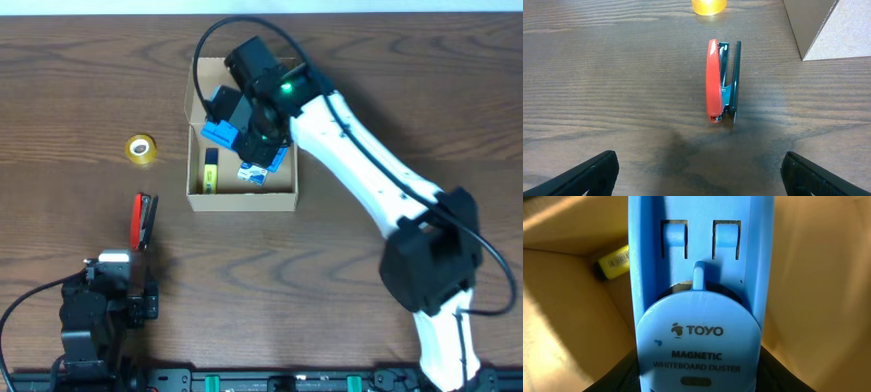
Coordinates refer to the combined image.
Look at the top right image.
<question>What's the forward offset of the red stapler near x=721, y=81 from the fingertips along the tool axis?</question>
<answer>roughly 4.2in</answer>
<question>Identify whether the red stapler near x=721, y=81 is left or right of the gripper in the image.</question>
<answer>right</answer>
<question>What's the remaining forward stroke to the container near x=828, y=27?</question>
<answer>roughly 3.9in</answer>
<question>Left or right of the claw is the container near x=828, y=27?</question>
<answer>right</answer>
